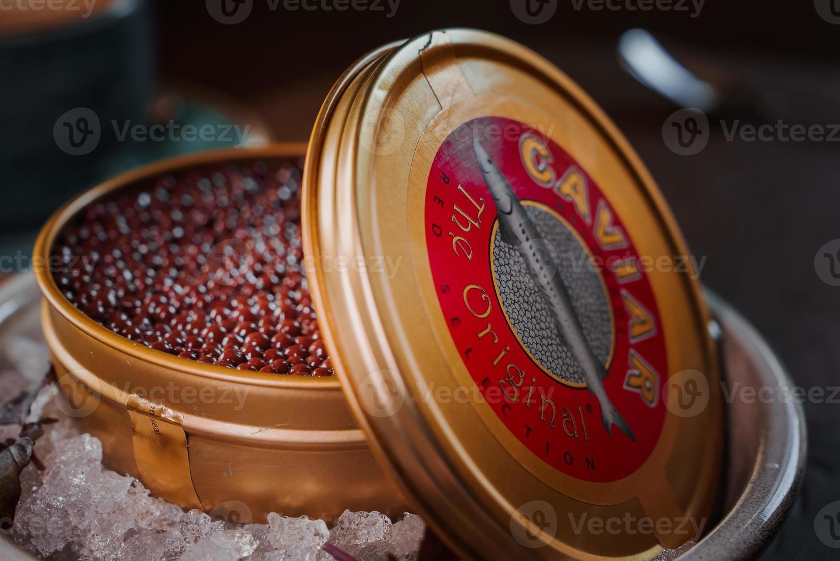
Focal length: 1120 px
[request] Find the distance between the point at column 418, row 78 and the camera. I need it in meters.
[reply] 0.313 meters
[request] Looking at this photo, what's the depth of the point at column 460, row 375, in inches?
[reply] 11.3 inches
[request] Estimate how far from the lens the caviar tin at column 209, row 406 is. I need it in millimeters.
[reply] 292 millimeters
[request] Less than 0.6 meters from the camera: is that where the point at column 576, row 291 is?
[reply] Yes
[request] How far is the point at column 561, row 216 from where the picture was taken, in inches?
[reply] 13.8 inches
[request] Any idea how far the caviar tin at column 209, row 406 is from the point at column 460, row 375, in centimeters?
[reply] 6.6 centimeters
